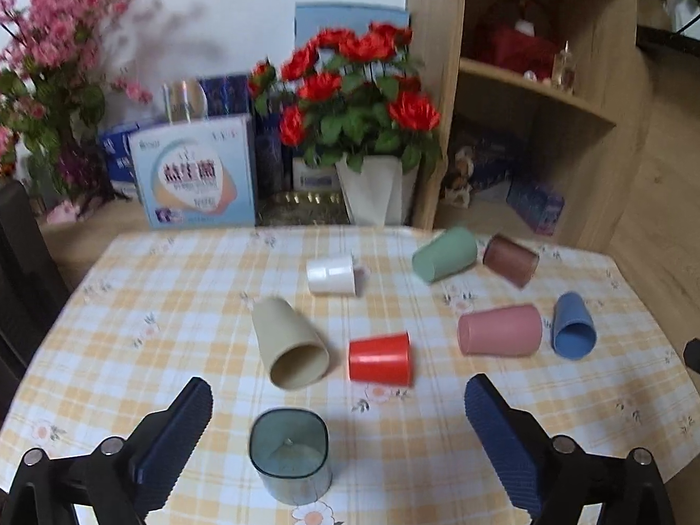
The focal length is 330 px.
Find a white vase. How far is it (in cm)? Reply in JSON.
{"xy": [376, 188], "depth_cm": 56.7}
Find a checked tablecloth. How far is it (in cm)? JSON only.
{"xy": [444, 515], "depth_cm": 24.4}
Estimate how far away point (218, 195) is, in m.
0.65
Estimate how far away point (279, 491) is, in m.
0.23
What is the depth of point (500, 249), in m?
0.52
